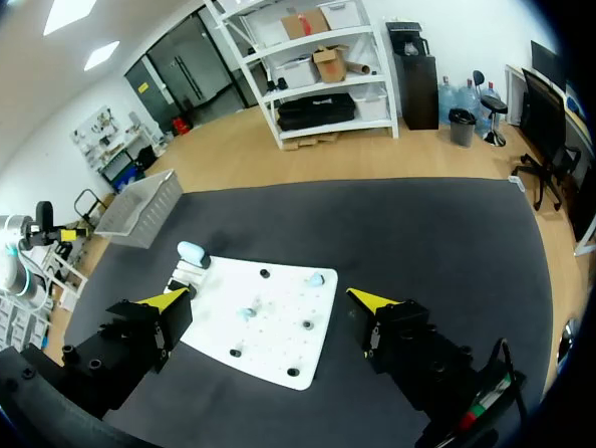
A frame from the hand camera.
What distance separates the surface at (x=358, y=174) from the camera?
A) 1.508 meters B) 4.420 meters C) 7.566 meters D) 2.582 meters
A
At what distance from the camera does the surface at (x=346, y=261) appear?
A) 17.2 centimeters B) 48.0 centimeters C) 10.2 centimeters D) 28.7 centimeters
D
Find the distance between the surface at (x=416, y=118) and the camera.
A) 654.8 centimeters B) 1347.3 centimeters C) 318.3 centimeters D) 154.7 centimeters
D
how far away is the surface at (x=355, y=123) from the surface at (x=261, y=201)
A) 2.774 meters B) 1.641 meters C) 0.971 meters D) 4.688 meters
B
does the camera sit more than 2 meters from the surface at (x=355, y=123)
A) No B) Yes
A
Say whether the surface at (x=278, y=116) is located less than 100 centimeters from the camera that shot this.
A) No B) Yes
A
